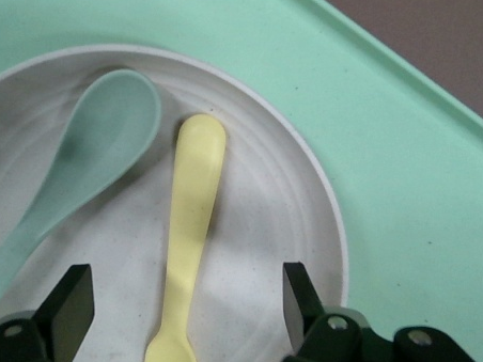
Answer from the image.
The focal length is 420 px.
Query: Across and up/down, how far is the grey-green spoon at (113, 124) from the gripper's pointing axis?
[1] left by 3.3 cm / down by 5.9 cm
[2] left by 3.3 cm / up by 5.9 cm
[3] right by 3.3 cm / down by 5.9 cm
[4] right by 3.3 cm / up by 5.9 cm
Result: [2] left by 3.3 cm / up by 5.9 cm
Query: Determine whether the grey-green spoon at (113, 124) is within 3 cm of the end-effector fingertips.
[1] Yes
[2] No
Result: [2] No
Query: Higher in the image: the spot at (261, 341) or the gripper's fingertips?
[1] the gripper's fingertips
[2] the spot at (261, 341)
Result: [1] the gripper's fingertips
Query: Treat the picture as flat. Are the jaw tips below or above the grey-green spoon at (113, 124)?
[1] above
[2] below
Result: [2] below
